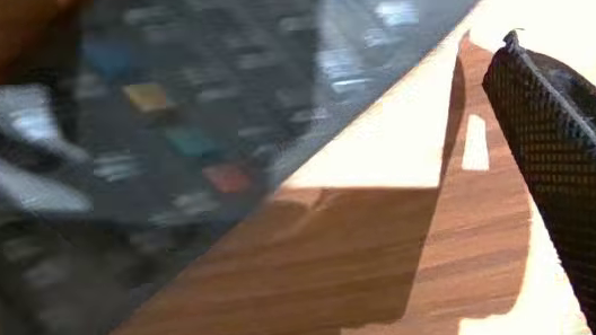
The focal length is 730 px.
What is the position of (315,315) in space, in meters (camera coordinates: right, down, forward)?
(0.002, 0.029, 0.152)

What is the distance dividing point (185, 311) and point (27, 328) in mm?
35

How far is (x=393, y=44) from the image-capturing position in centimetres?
11.8

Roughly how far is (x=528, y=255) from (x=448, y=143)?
0.092 ft

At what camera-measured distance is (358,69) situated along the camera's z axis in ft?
0.387

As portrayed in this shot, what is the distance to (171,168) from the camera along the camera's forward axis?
0.117 m

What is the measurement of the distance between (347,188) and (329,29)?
3.8 cm

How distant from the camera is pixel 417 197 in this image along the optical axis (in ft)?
0.481

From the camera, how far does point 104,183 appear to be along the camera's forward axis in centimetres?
11.6

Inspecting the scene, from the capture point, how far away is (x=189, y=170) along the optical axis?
0.118 m

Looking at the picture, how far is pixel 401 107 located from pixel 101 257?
0.199 ft

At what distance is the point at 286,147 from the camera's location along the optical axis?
0.120 m

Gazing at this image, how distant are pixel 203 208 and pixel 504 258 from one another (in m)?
0.064

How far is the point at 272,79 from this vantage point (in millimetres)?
116

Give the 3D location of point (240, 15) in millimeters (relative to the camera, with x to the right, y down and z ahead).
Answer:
(-9, -24, 113)

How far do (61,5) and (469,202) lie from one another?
0.277ft

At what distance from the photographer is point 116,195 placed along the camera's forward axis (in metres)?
0.117

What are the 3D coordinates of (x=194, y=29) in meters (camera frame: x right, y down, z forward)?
(-0.016, -0.021, 0.112)
